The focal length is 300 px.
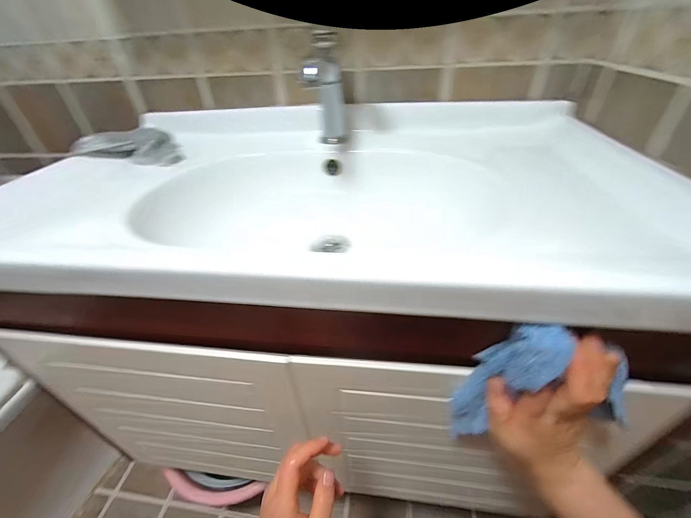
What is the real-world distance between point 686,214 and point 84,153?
2.416 feet

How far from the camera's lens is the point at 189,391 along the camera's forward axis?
0.605m

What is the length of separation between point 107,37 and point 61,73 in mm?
165

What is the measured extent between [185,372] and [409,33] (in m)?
0.734

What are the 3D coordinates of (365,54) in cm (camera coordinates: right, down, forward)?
(3.4, -34.4, 51.3)

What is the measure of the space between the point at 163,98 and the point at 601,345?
0.812m

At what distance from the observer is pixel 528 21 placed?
471 mm

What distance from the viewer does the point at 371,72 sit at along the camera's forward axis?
1.731ft

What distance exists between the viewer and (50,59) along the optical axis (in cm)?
59.9

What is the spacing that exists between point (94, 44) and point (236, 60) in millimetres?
268

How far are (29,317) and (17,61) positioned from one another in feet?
1.834

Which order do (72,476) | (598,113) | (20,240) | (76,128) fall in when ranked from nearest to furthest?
(20,240), (598,113), (76,128), (72,476)

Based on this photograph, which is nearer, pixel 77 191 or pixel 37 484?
pixel 77 191

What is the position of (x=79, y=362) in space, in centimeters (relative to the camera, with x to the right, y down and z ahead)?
(-39.0, 15.1, 44.5)

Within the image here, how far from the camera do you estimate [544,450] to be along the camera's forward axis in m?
0.253

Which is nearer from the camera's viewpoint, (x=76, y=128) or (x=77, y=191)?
(x=77, y=191)

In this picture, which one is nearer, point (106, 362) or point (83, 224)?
point (83, 224)

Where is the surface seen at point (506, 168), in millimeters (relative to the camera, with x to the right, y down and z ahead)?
(226, -126, 425)

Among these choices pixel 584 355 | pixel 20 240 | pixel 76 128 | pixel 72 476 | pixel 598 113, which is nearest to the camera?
pixel 584 355

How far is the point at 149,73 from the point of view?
0.587 metres

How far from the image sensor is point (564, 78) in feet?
1.663

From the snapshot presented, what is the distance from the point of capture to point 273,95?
1.916 ft

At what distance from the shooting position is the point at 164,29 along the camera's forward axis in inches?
20.77
